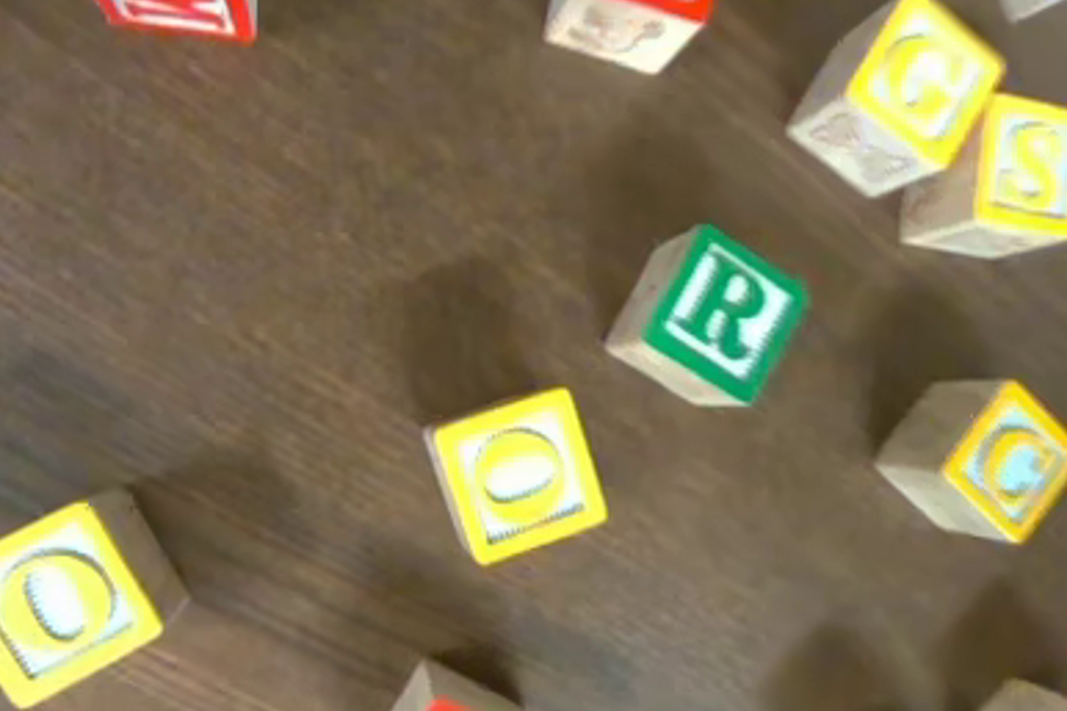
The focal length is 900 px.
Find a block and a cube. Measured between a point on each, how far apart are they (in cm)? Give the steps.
Block: at (67, 593), depth: about 17.0 cm
Cube: at (982, 457), depth: about 21.6 cm
Gap across the image: about 19.7 cm
Depth gap = 21.6 - 17.0 = 4.6 cm
Distance = sqrt(gap across the image^2 + depth gap^2) = sqrt(19.7^2 + 4.6^2) = 20.2 cm
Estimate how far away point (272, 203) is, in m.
0.202
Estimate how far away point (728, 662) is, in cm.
23.7
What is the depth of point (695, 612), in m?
0.234
